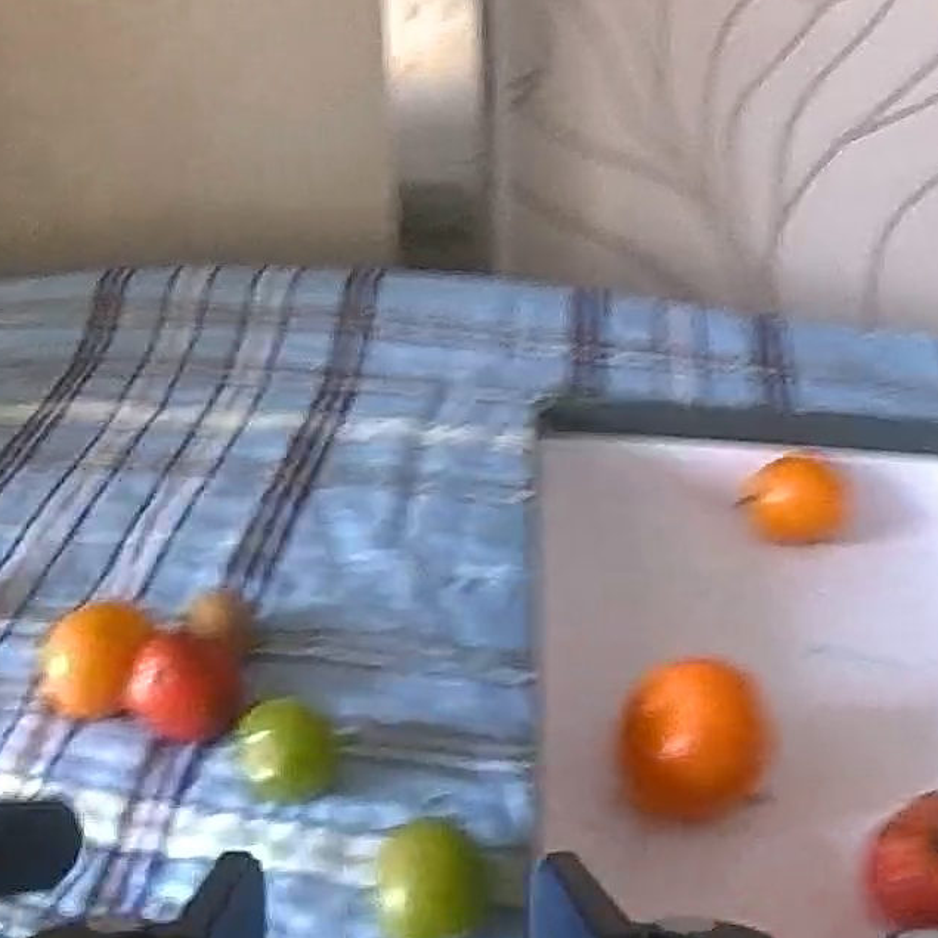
### If the wrist camera were aimed at the green apple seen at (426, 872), which way should it pan to aim at the red fruit seen at (935, 864), left or right?
A. left
B. right
B

### Which way does the round orange citrus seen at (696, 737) travel if it's shoved outward, away from the photo's middle, right or left?
A. left
B. right
B

### If someone pokes the left side of the round orange citrus from the camera's perspective, does it slide closer or farther with respect to the green apple?
A. closer
B. farther
B

### Does the red fruit seen at (935, 864) appear somewhere other than right of the photo's centre?
A. no
B. yes
A

